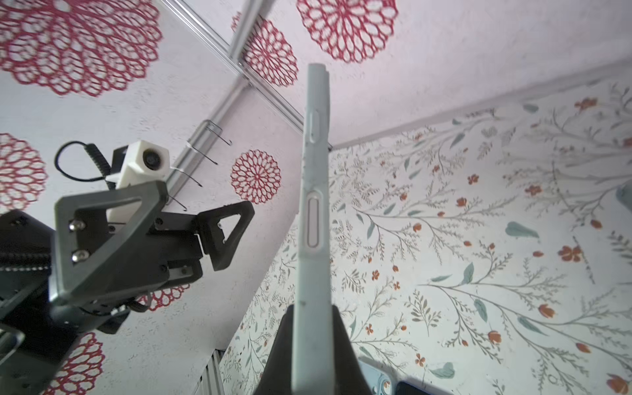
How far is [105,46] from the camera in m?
0.553

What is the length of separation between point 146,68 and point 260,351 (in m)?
0.740

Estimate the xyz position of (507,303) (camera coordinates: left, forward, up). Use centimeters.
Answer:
(-21.2, 24.1, -11.5)

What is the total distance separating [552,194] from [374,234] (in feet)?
0.826

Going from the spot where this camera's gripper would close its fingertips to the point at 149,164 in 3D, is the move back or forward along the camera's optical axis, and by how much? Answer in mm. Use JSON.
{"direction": "forward", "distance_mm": 139}

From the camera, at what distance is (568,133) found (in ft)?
0.921

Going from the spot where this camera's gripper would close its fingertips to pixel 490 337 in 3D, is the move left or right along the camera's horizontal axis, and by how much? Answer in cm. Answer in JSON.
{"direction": "right", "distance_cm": 19.1}

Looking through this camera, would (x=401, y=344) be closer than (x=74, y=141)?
Yes

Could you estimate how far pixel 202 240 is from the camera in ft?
0.823

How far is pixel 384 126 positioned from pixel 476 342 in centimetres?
50.6

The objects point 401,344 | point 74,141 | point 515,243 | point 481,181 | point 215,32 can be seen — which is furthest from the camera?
point 215,32

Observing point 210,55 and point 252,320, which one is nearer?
point 252,320

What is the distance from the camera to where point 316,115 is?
9.6cm

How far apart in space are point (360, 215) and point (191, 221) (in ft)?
1.138

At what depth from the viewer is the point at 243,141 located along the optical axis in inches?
28.56

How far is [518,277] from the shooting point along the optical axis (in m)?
0.245

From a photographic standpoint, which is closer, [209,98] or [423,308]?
[423,308]

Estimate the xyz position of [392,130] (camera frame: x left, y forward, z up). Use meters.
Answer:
(-0.205, 0.580, 0.150)

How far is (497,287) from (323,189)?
0.292 metres

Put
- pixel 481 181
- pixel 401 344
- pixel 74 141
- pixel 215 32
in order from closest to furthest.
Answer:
pixel 401 344, pixel 481 181, pixel 74 141, pixel 215 32

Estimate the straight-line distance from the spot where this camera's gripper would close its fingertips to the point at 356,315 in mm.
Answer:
323

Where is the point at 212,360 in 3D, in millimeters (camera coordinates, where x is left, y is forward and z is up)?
(304, 657, -472)

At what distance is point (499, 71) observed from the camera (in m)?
0.383

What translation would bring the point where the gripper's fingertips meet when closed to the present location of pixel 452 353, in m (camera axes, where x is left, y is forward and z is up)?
(-0.160, 0.160, -0.124)

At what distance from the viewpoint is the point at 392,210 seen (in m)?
0.435

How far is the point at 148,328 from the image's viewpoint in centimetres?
59.8

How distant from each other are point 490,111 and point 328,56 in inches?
14.03
